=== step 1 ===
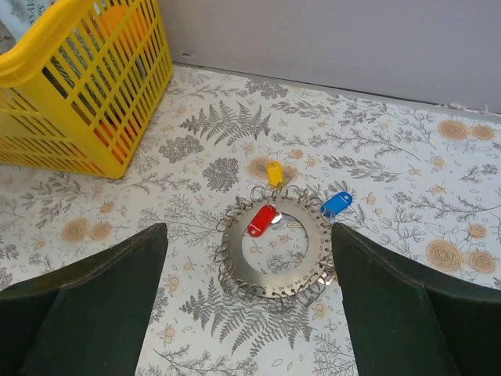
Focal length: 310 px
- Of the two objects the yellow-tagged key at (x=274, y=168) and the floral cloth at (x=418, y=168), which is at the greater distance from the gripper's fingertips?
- the floral cloth
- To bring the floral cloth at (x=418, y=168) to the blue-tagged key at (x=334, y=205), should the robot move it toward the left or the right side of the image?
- left
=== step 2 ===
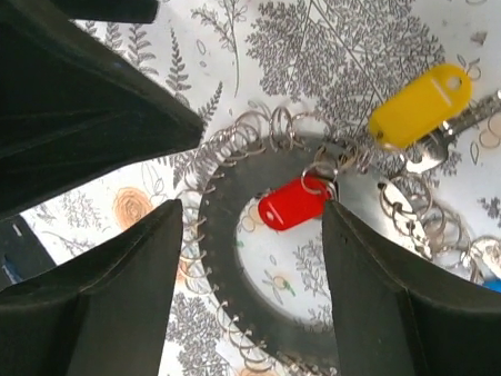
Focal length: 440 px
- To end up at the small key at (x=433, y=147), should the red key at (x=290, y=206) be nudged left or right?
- right
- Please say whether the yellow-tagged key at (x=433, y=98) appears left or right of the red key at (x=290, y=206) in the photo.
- right
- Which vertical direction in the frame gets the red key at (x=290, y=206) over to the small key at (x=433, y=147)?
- up
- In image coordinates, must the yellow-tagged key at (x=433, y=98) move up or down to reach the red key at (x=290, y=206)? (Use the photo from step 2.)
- down
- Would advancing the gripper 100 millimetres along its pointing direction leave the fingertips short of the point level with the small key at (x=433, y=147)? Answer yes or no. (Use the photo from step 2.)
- no
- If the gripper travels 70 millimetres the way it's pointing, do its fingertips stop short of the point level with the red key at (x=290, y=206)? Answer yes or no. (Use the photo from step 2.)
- no
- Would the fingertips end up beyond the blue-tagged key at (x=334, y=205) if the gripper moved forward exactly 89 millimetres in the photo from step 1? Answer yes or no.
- no
